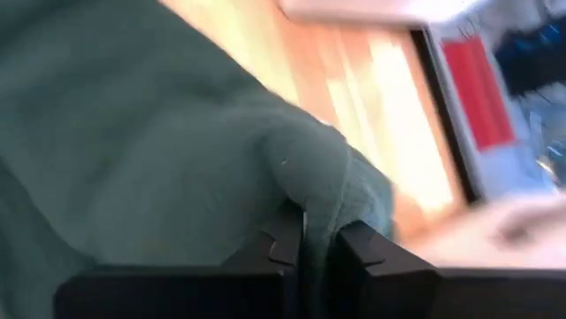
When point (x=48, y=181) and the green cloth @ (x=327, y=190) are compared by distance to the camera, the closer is the green cloth @ (x=327, y=190).
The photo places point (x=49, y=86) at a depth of nineteen centimetres.
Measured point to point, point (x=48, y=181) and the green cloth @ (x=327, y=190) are nineteen centimetres apart.
